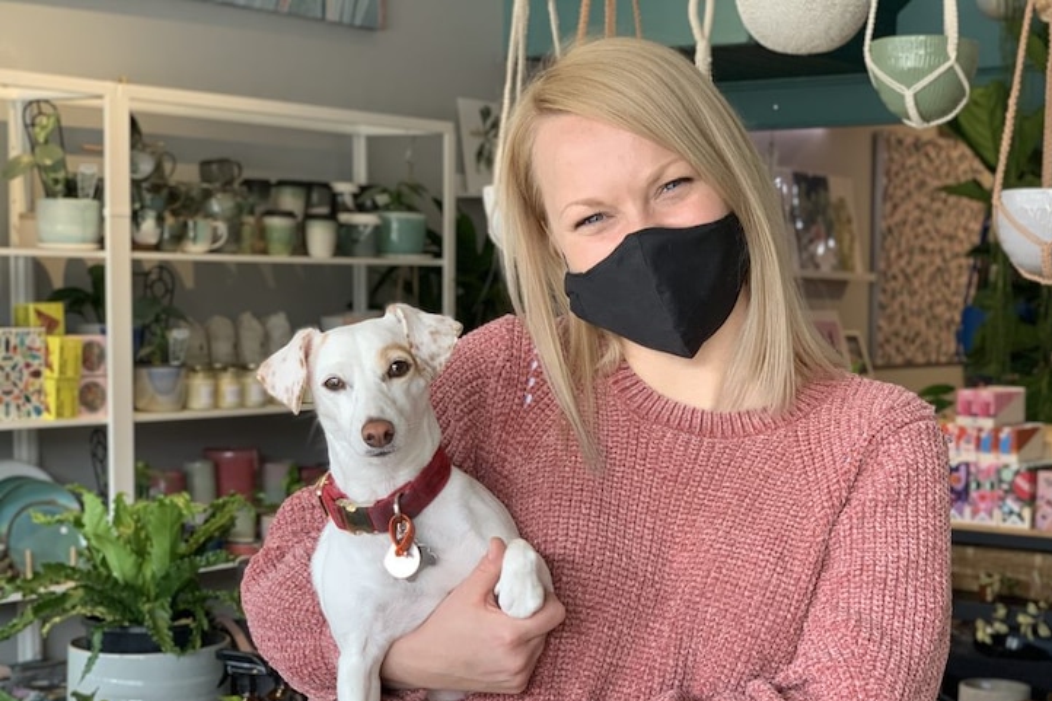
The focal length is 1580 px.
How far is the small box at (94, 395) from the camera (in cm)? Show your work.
Endpoints: (92, 377), (92, 419)
Real size: about 11.6 cm
Apparent size = 419 - 377 = 42 px
Depth = focal length * real size / apparent size = 1580 * 11.6 / 42 = 436.4 cm
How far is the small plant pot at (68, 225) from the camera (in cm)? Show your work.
Endpoints: (35, 221), (101, 221)
Real size: about 17.7 cm
Apparent size = 101 - 35 = 66 px
Depth = focal length * real size / apparent size = 1580 * 17.7 / 66 = 423.7 cm
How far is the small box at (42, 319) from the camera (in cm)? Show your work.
Endpoints: (12, 318), (65, 318)
Real size: about 14.4 cm
Apparent size = 65 - 12 = 53 px
Depth = focal length * real size / apparent size = 1580 * 14.4 / 53 = 429.3 cm
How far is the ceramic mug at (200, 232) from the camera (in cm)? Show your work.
Endpoints: (183, 235), (228, 235)
Real size: about 13.1 cm
Apparent size = 228 - 183 = 45 px
Depth = focal length * real size / apparent size = 1580 * 13.1 / 45 = 460.0 cm
